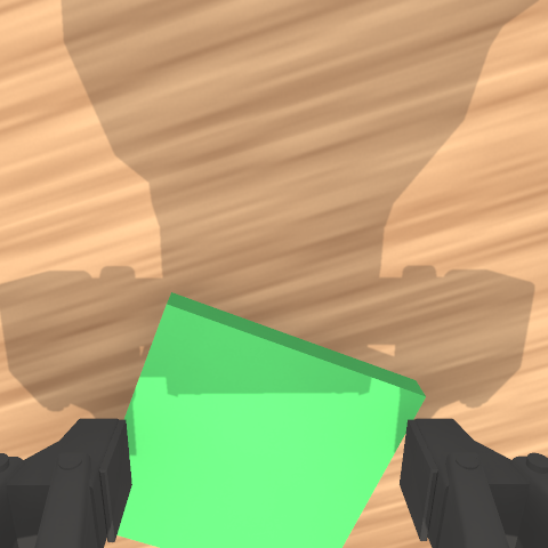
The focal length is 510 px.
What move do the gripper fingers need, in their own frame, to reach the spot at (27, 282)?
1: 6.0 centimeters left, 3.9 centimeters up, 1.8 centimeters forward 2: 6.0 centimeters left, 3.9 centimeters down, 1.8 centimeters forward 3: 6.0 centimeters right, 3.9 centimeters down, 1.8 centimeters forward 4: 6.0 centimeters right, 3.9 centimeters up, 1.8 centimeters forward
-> 1: 6.0 centimeters left, 3.9 centimeters up, 1.8 centimeters forward
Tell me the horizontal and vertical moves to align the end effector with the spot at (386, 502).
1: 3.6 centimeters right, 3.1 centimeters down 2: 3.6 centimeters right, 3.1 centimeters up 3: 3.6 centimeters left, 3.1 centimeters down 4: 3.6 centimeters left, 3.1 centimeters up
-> 1: 3.6 centimeters right, 3.1 centimeters down
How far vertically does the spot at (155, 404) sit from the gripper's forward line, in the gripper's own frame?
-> 0.9 centimeters up.
